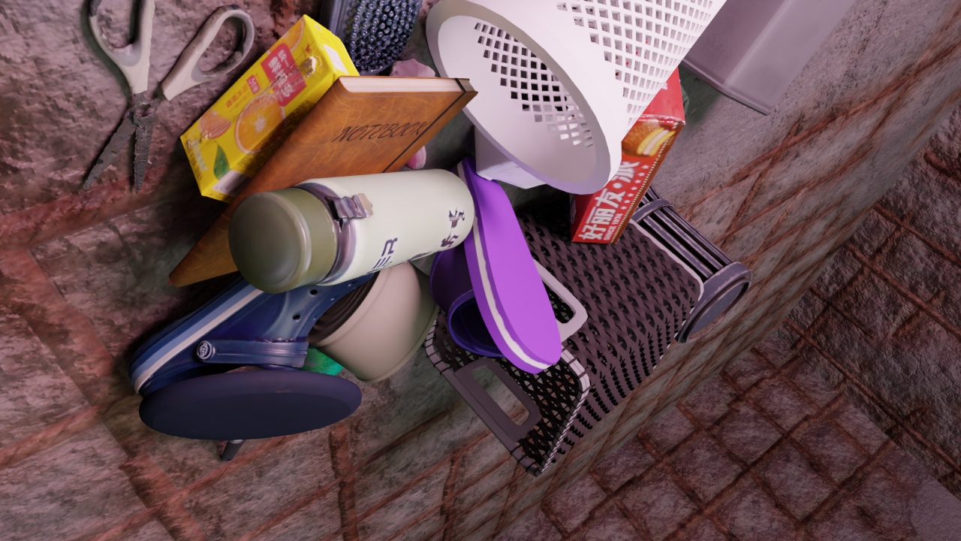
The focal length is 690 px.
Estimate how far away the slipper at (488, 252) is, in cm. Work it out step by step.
Opposite edges: (457, 164), (540, 371)
Actual span across the view ≈ 21.7 cm
Span in the image = √((540 - 457)² + (371 - 164)²) = 223 px
Distance = focal length · actual span / span in the image = 690 · 21.7 / 223 = 67.1 cm
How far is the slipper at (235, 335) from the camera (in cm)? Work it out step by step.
Opposite edges: (131, 381), (371, 275)
Actual span across the view ≈ 23.7 cm
Span in the image = √((371 - 131)² + (381 - 275)²) = 262 px
Distance = focal length · actual span / span in the image = 690 · 23.7 / 262 = 62.4 cm
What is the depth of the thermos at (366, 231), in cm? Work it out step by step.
Opposite edges: (231, 254), (470, 193)
Actual span across the view ≈ 19.0 cm
Span in the image = √((470 - 231)² + (254 - 193)²) = 247 px
Distance = focal length · actual span / span in the image = 690 · 19.0 / 247 = 53.1 cm
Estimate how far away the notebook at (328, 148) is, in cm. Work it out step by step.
Opposite edges: (170, 280), (474, 91)
Actual span across the view ≈ 28.6 cm
Span in the image = √((474 - 170)² + (280 - 91)²) = 358 px
Distance = focal length · actual span / span in the image = 690 · 28.6 / 358 = 55.1 cm
